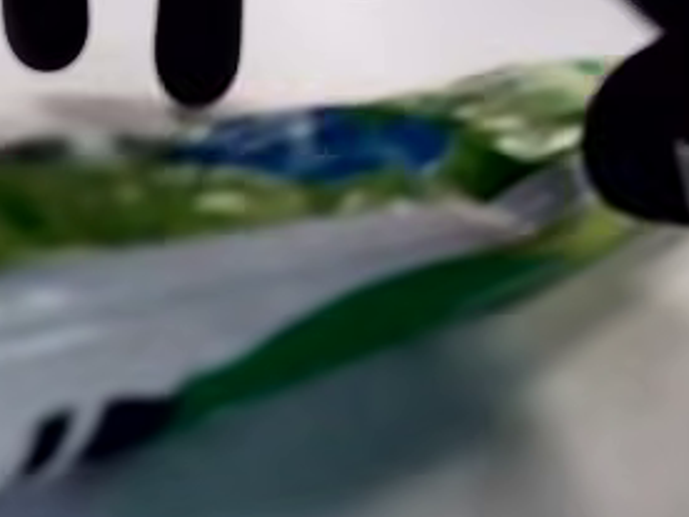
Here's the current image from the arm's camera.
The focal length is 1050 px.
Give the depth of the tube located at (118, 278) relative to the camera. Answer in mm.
Depth: 64 millimeters.
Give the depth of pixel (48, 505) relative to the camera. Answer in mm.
Depth: 74 millimeters.
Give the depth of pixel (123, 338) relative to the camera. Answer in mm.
Depth: 64 millimeters.
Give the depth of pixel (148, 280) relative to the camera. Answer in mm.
Depth: 66 millimeters.
